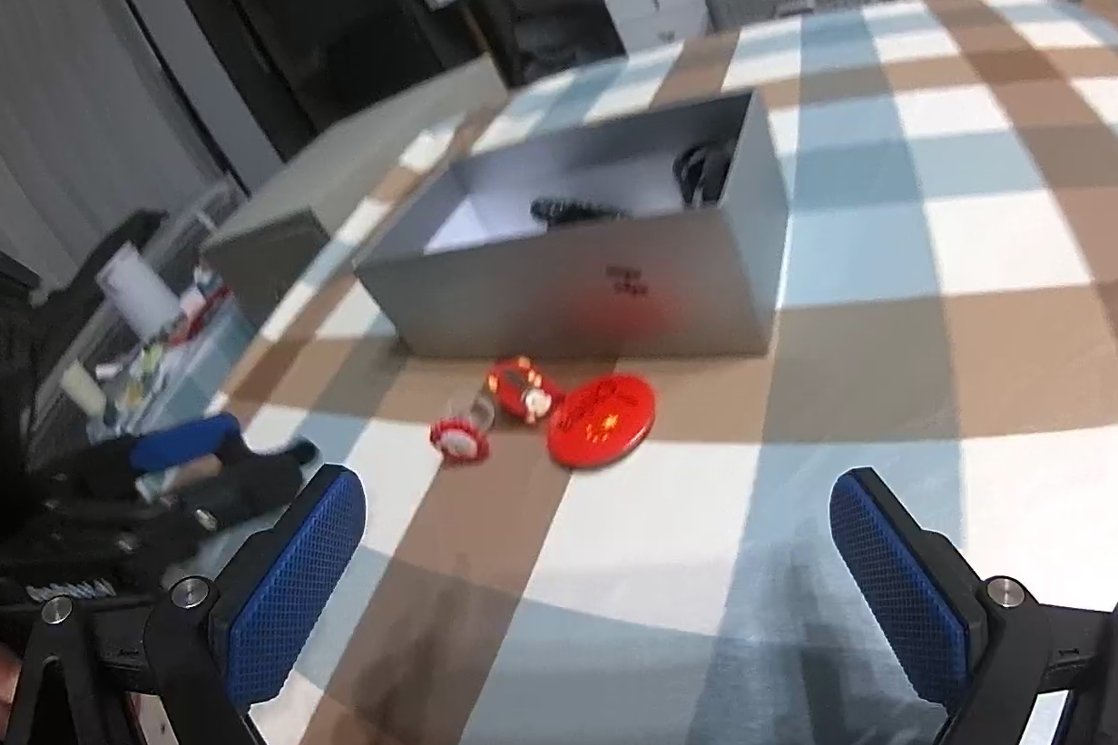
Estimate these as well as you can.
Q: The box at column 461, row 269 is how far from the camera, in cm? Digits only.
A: 21.9
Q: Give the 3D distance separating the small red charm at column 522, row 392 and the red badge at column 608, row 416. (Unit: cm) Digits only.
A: 3.8
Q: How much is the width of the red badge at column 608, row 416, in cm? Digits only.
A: 4.2
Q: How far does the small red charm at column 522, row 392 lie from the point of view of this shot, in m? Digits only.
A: 0.212
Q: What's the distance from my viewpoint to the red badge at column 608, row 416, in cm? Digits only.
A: 19.4
